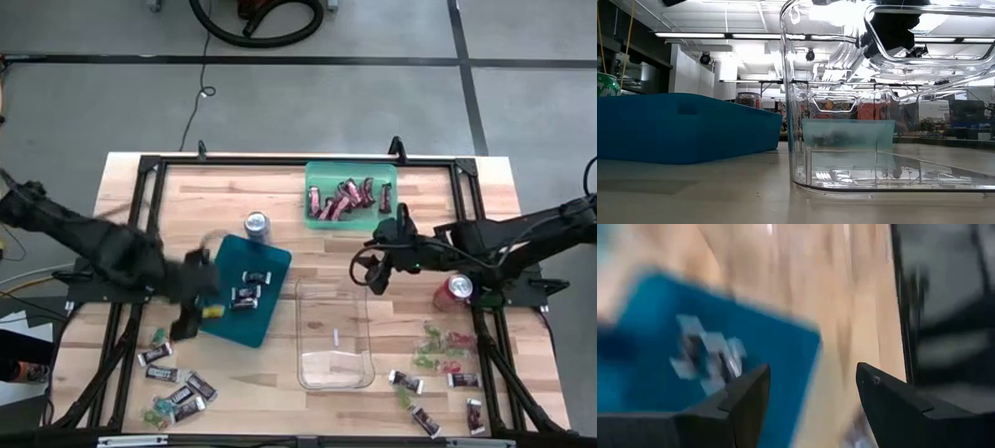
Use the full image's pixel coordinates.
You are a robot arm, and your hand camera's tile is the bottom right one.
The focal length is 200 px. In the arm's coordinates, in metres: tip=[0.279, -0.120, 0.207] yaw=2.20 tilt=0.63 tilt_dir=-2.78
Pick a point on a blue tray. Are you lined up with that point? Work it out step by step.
Blue tray: pixel (784, 348)
Spot straight below the gripper: (777, 384)
Gap right in the image ≈ 0.009 m
Gap up in the image ≈ 0.058 m
Image right, in the arm's axes = (cos(yaw), sin(yaw)) = (cos(2.20), sin(2.20)) = (-0.589, 0.808)
Image up, in the arm's axes = (-sin(yaw), cos(yaw)) = (-0.808, -0.589)
Move = gap right × image right + gap up × image up = 0.009 × (-0.589, 0.808) + 0.058 × (-0.808, -0.589) = (-0.052, -0.027) m
New position = tip + move = (0.279, -0.120) + (-0.052, -0.027) = (0.227, -0.147) m
Distance to move = √((-0.052)² + (-0.027)²) = 0.059 m
Lined up (within 0.02 m)? 0.059 ≥ 0.02, so no
